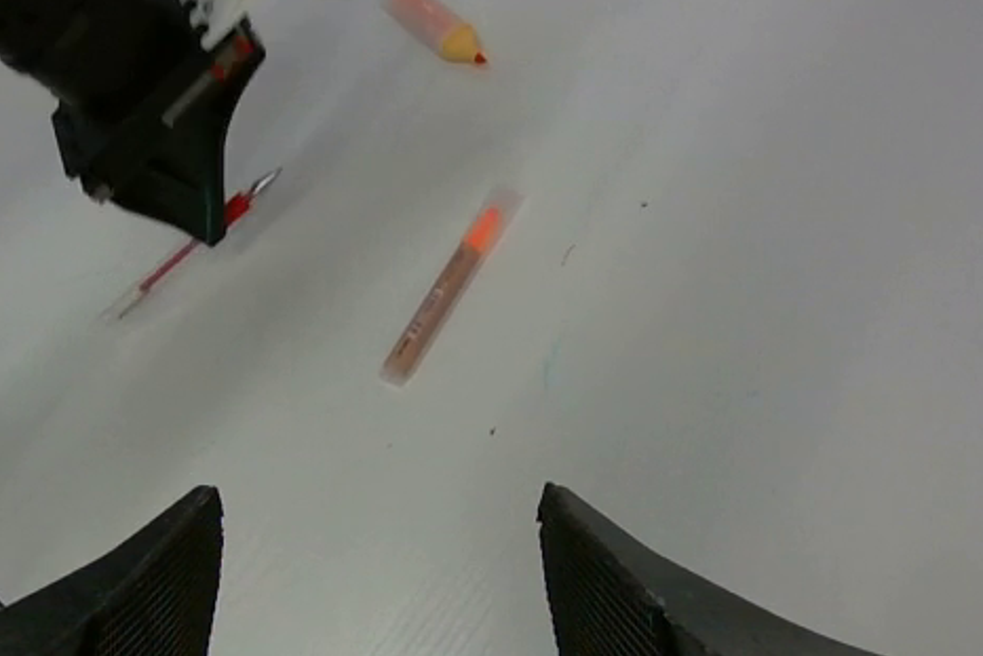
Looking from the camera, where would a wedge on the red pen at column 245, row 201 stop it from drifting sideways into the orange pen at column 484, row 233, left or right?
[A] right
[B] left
A
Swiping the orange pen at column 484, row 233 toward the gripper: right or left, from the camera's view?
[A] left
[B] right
A
